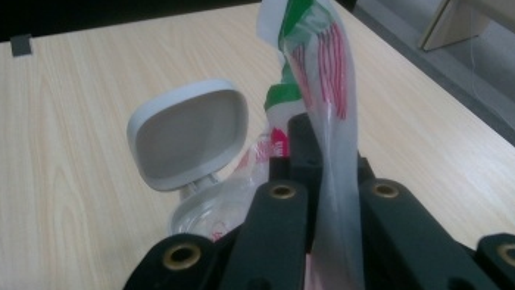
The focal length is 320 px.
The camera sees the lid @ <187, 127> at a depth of 190 mm.
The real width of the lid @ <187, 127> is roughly 74 mm.
